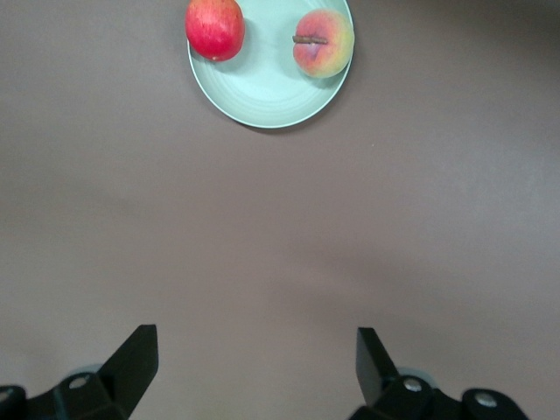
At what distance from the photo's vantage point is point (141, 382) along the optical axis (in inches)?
5.19

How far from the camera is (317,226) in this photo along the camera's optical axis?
527mm

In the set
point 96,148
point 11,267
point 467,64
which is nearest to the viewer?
point 467,64

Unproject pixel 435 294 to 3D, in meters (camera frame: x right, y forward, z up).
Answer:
(0.245, 0.539, -0.133)

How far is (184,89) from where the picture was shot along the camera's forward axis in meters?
0.497

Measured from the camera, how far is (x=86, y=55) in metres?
0.493

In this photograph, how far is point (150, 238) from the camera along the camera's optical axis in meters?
0.543

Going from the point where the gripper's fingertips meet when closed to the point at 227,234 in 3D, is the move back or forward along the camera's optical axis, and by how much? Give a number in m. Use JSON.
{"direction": "forward", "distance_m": 0.372}

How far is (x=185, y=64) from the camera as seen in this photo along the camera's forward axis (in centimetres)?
49.1

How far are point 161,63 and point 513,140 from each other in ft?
1.726

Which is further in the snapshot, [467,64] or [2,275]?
[2,275]

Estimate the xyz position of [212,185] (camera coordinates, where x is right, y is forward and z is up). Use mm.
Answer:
(-108, 522, 39)

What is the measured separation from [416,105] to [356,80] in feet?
0.311

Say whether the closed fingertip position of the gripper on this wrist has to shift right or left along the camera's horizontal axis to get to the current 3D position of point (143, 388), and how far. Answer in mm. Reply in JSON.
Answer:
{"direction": "left", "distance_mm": 45}

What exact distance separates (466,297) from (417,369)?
0.147 m

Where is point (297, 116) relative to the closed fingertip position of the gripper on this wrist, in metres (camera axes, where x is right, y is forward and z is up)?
(0.033, 0.321, 0.195)

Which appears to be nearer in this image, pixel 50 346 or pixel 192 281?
pixel 192 281

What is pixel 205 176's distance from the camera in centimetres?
52.0

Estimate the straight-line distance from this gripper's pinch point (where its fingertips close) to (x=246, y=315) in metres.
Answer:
0.416

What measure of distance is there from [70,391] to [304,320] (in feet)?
1.591

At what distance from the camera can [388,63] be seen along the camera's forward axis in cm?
47.8

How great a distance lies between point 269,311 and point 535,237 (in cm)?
43.1

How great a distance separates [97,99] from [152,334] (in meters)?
0.476

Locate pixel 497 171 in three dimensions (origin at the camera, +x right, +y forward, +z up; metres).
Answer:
(0.319, 0.499, 0.059)

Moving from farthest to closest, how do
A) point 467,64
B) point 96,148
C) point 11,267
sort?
point 11,267
point 96,148
point 467,64

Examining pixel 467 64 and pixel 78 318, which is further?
pixel 78 318

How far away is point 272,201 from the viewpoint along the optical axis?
20.57 inches
